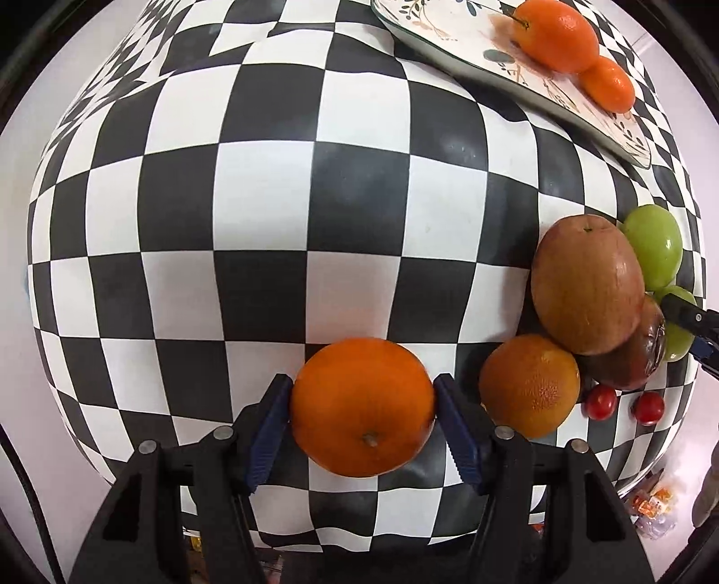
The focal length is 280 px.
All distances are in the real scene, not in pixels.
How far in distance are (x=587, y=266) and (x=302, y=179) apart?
0.116 m

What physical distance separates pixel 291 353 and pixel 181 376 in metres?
0.055

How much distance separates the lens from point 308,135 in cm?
8.9

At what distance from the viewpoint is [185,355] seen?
0.103 m

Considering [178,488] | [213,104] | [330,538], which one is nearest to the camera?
[178,488]

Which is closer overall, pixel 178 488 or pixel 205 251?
pixel 178 488

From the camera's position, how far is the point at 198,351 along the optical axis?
4.09 inches

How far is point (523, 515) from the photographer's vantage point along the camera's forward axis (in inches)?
1.57

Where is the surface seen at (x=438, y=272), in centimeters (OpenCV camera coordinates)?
(3.2, -1.6, 11.2)

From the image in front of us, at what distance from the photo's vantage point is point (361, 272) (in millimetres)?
107

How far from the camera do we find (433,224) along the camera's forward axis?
10.6 centimetres

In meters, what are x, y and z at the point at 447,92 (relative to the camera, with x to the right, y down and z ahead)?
(0.040, -0.104, 0.097)

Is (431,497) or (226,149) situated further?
(431,497)

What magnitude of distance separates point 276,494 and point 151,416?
7.7 cm

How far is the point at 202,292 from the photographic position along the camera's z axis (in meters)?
0.097

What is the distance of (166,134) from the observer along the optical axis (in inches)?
3.01

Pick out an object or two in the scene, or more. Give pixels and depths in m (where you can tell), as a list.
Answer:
- flowered plate [454, 42]
- dark bruised fruit [638, 360]
- brown apple [587, 288]
- black-and-white checkered cloth [269, 202]: 0.092 m

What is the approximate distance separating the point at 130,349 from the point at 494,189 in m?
0.182
